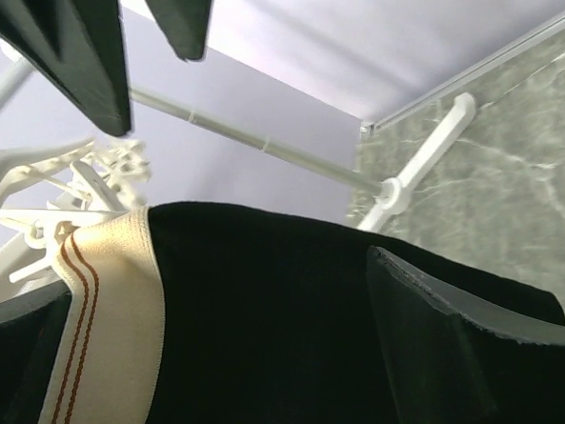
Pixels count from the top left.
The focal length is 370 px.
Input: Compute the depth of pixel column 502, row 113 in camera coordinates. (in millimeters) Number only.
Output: 502
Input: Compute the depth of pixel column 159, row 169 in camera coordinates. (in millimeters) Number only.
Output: 623
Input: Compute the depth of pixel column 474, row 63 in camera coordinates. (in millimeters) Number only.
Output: 609
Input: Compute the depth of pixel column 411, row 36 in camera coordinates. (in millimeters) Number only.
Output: 590
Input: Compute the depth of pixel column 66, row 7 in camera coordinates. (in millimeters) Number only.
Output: 111
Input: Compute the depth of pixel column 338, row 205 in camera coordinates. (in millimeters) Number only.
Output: 766
